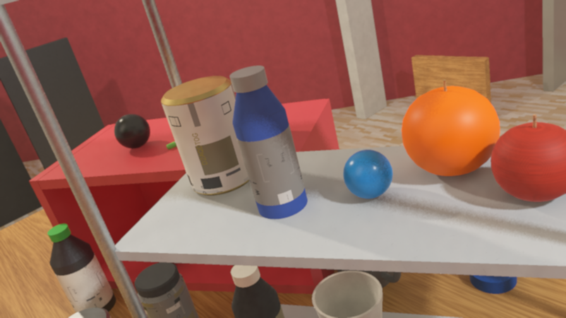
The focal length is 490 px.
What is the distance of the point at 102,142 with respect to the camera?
2.862 feet

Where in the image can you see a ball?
[367,173]

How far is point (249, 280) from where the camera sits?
534 millimetres

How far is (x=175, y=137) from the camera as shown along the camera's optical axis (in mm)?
503

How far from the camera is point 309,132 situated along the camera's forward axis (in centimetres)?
69.4

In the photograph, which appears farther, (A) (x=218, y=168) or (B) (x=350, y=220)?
(A) (x=218, y=168)

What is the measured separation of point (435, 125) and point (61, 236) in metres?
0.587

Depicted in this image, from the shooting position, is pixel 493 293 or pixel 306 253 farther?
pixel 493 293

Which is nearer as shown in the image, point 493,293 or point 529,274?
point 529,274

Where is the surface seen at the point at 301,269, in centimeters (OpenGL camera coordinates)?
(2.9, -16.9, -75.4)

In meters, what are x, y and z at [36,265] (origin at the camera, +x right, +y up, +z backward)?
(-0.493, -0.214, -0.983)

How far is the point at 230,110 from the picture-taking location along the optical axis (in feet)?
1.621

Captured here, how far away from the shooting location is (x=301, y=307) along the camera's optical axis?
0.688 metres

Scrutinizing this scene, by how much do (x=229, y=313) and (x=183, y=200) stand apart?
27.4 cm

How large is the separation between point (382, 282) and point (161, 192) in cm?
51.0

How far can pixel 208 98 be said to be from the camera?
473 mm

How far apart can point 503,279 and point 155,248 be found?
0.450 m

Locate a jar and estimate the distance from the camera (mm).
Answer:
(164, 292), 618 mm

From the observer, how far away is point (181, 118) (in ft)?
1.577

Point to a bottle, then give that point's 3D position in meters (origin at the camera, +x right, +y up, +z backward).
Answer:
(266, 146), at (-0.014, 0.011, -0.417)
